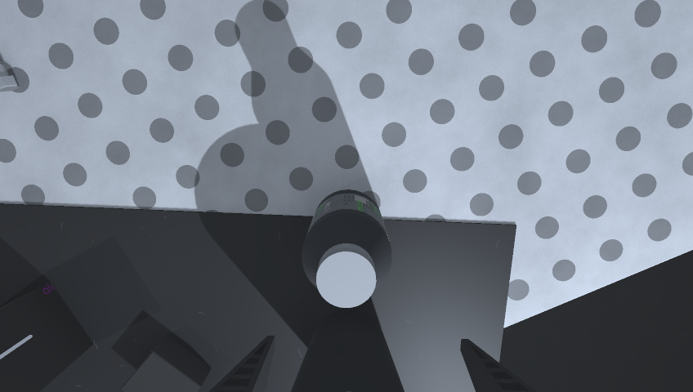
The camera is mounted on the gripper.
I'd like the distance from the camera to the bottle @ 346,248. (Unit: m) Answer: Roughly 0.200 m
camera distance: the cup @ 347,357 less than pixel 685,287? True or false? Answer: True
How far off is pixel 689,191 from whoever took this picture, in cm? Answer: Roughly 29.9 cm
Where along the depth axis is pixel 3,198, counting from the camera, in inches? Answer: Roughly 12.1 in
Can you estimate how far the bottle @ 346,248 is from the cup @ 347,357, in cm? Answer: Roughly 8.2 cm
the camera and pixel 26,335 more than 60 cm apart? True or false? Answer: False
